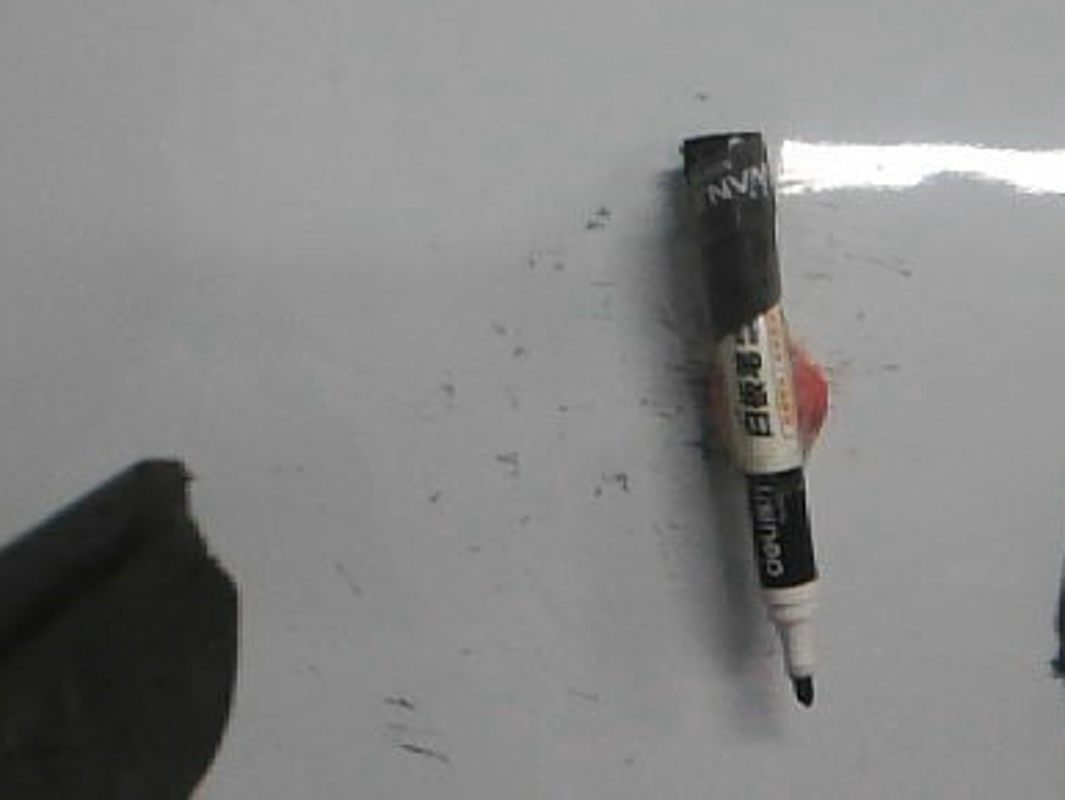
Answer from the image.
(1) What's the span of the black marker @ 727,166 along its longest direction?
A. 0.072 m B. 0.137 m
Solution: B. 0.137 m
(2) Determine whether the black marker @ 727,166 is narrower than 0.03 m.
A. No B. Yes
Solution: B. Yes
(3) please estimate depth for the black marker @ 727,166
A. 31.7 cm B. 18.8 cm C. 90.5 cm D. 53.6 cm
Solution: A. 31.7 cm
